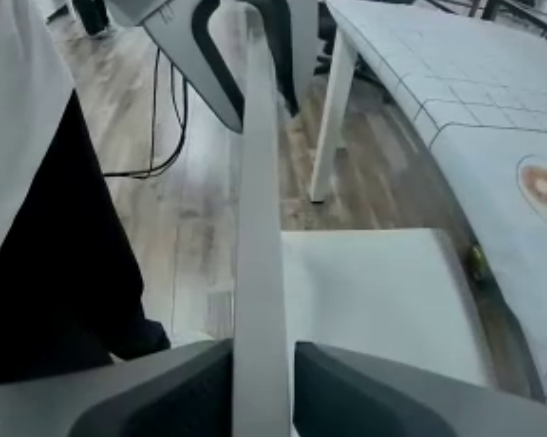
distance camera the spot at pixel x=521, y=84 Answer: approx. 39.5 cm
From where the camera is, is the spot at pixel x=464, y=109 the more distant one compared to the spot at pixel x=232, y=164? Answer: no
Please tell me whether the spot at pixel x=268, y=263 or the spot at pixel x=462, y=48 is farther from the camera. Answer: the spot at pixel x=462, y=48
What depth would a depth sensor at the camera report for the spot at pixel x=481, y=215? Answer: approx. 25.7 cm
Estimate the true distance between the spot at pixel x=464, y=109 and the spot at pixel x=268, y=263. Answer: approx. 36.9 cm
Not the pixel distance, the real one: how far is the spot at pixel x=462, y=48 from the spot at pixel x=521, y=84? Answer: approx. 14.0 cm
